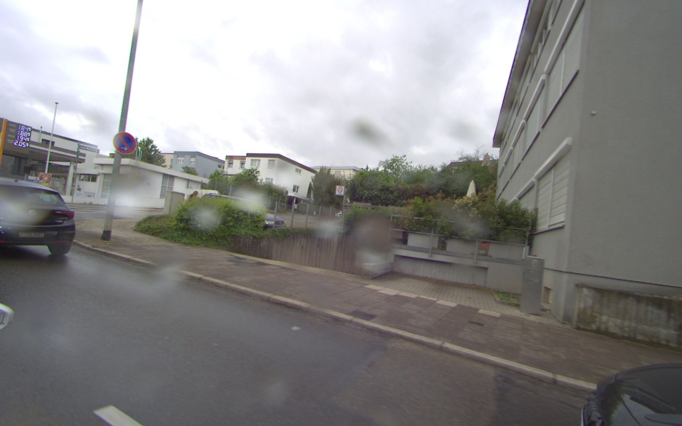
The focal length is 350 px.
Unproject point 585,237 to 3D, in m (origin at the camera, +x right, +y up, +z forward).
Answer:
(4.68, -0.27, 6.76)

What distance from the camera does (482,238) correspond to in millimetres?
10944

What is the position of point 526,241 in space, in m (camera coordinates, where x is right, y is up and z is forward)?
(5.47, -0.56, 10.40)

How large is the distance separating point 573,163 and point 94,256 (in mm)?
10178

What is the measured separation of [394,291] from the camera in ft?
26.0

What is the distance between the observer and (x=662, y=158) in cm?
645

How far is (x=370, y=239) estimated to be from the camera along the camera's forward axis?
2223 centimetres

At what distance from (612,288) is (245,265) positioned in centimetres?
790

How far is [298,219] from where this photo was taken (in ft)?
51.9

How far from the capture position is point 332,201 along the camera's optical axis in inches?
2089

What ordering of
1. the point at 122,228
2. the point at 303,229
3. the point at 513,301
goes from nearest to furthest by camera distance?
1. the point at 513,301
2. the point at 122,228
3. the point at 303,229

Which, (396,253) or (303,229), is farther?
(303,229)

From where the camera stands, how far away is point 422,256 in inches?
455

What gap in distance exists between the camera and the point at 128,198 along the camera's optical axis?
101 ft

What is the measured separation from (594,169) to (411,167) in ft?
207

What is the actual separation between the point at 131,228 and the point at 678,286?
1545 cm

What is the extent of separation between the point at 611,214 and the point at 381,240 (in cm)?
1627

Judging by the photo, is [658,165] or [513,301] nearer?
[658,165]

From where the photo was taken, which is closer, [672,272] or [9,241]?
[9,241]

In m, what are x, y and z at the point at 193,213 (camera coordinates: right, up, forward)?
(-5.16, 0.29, 12.09)

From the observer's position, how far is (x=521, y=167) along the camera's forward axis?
15.1m

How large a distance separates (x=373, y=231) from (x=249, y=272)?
15045 millimetres

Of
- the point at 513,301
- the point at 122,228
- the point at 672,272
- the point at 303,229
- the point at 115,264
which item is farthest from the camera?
the point at 303,229
